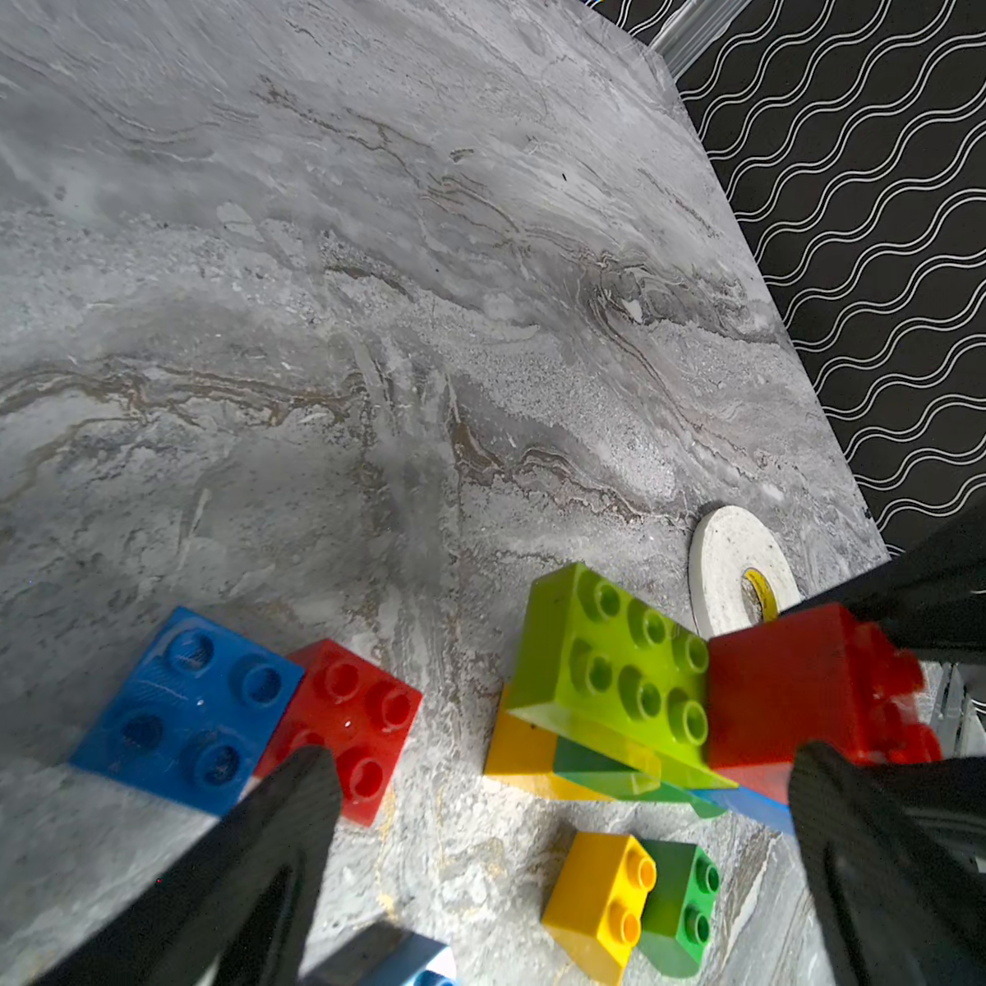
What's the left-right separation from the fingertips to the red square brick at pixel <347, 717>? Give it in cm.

left: 5.6 cm

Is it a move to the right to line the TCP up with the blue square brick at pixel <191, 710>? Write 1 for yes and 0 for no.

0

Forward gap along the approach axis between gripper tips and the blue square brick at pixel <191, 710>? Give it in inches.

approx. 0.8 in

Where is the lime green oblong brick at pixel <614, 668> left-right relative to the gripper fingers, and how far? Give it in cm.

right: 1.0 cm

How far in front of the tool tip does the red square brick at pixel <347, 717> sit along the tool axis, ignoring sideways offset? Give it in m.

approx. 0.035 m

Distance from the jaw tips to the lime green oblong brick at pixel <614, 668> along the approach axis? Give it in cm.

approx. 3.2 cm

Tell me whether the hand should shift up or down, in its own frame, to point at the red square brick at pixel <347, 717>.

down

